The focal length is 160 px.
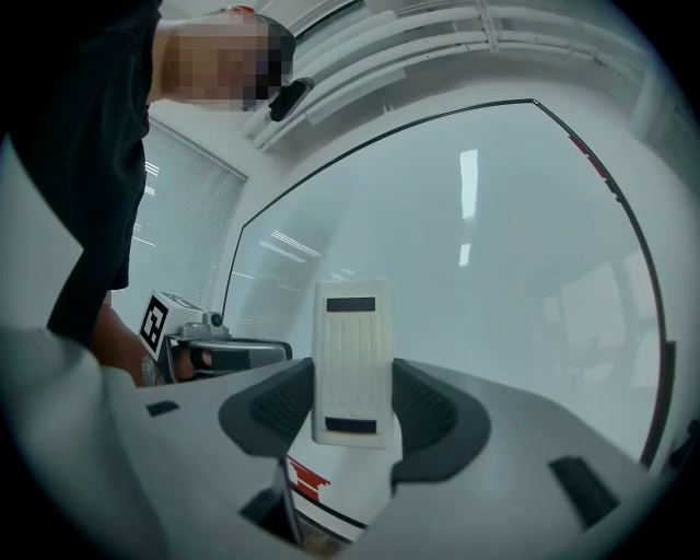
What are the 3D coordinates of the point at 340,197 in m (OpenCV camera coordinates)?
(-0.026, -0.204, 0.388)

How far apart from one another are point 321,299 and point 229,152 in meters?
1.689

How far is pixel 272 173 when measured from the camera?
132.3 cm

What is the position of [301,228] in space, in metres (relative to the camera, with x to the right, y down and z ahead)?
(-0.140, -0.143, 0.444)

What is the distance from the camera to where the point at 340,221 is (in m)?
0.368

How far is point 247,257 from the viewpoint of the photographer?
2.002ft

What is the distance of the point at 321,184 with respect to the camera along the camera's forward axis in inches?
17.71

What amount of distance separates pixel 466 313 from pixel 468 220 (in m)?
0.146

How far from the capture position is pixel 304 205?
18.41 inches

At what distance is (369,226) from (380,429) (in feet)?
1.025

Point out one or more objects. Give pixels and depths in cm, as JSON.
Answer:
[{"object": "eraser", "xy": [352, 366], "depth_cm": 10.4}, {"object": "whiteboard", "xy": [492, 275], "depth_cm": 19.1}]

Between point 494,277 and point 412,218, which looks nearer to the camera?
point 494,277

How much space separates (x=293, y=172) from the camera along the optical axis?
4.385 feet

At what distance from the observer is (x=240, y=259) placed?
25.88 inches

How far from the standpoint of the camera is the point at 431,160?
278 millimetres

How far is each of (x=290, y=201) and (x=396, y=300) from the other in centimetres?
49.0

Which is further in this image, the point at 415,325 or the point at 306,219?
the point at 306,219
